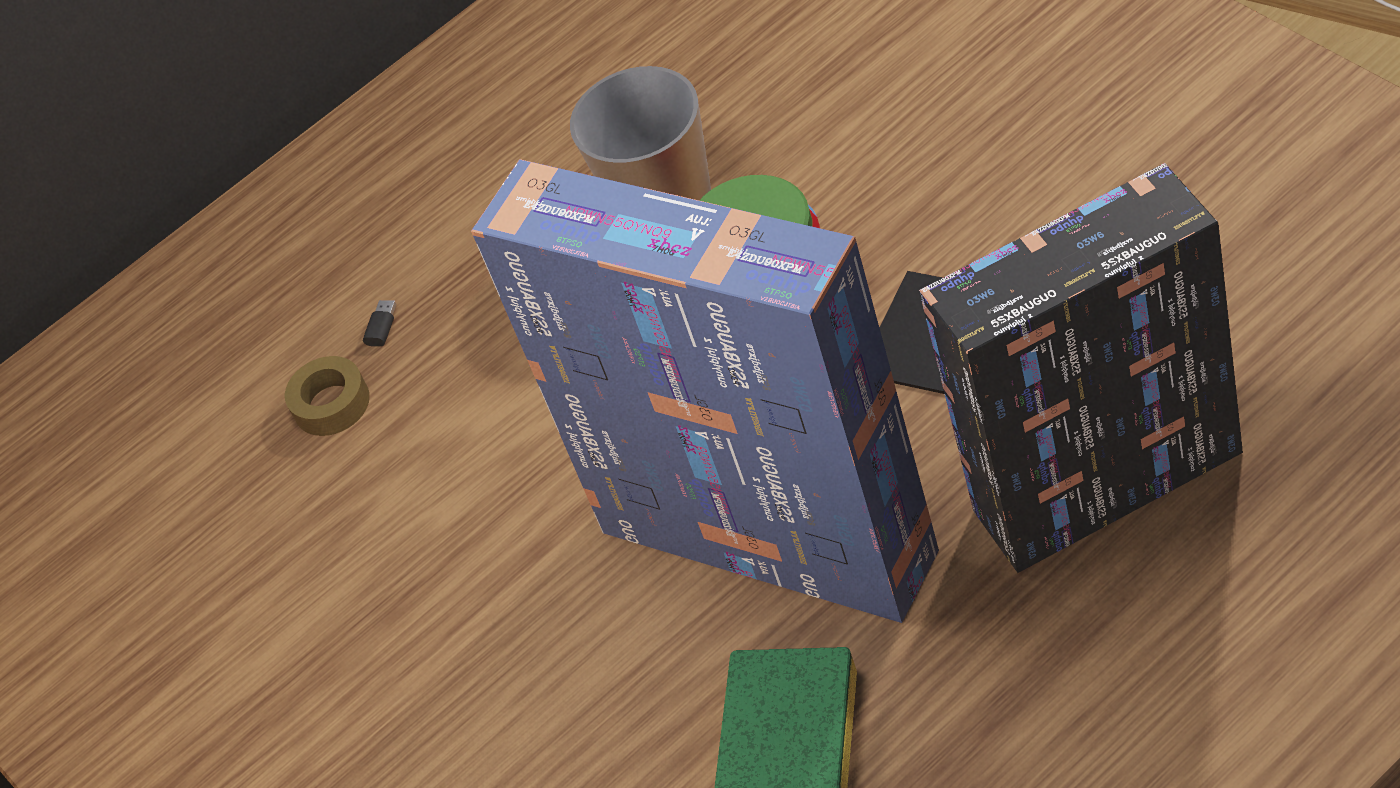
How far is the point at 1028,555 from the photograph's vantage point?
1570 millimetres

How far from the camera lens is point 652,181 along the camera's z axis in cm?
173.2

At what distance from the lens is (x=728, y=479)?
1533 millimetres

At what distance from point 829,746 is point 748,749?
48 mm

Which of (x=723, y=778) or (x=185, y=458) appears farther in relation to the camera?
(x=185, y=458)

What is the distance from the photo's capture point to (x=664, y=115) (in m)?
1.789

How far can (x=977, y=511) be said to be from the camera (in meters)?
1.601

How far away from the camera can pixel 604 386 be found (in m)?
1.514

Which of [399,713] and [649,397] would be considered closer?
[649,397]

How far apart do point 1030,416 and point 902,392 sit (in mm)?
214

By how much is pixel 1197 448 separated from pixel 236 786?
24.49 inches

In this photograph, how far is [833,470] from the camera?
4.815 feet

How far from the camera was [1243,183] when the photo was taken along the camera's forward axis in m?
1.729

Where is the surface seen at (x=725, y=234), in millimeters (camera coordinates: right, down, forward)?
(14, -85, 1400)

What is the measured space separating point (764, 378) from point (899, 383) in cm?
28.1

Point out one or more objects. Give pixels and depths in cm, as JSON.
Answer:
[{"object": "box", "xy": [1088, 365], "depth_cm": 147.0}, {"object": "cup", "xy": [642, 128], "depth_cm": 179.9}]

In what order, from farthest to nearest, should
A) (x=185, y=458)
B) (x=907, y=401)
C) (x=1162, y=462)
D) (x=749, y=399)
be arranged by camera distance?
(x=185, y=458), (x=907, y=401), (x=1162, y=462), (x=749, y=399)

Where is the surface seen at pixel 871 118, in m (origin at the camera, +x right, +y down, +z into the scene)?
(0.121, -0.194, 1.843)
